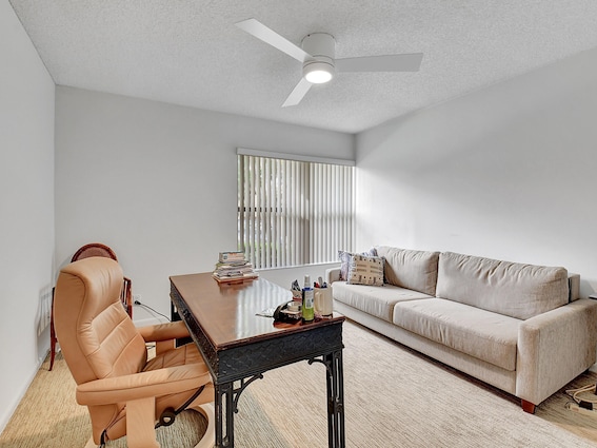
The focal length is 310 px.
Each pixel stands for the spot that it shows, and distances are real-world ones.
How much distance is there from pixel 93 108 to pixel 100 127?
0.20 meters

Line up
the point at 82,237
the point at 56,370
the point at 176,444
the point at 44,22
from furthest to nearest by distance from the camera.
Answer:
the point at 82,237
the point at 56,370
the point at 44,22
the point at 176,444

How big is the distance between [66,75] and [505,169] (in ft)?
14.4

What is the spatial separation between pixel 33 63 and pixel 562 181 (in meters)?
4.53

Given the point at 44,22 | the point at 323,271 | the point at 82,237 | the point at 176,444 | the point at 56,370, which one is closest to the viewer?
the point at 176,444

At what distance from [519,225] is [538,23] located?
171 centimetres

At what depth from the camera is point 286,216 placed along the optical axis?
14.6 feet

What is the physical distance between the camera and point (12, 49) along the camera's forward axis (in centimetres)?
204

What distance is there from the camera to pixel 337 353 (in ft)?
4.97

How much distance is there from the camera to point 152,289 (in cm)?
361

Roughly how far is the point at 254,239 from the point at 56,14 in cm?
288

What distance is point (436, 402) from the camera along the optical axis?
2127 mm

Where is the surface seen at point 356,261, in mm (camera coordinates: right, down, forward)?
(721, 470, 3782)

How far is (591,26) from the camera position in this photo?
216cm

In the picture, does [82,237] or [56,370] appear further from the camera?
[82,237]

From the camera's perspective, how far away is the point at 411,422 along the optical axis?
1.93 m

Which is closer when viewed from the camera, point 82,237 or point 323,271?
point 82,237

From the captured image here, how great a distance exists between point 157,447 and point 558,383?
8.40 ft

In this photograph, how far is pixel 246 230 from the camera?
13.7 feet

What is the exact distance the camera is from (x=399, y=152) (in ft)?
13.9

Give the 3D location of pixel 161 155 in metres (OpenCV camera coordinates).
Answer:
(-1.62, -0.81, 3.65)

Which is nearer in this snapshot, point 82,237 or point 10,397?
point 10,397

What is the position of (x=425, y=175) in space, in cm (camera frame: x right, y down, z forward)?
(163, -62, 389)
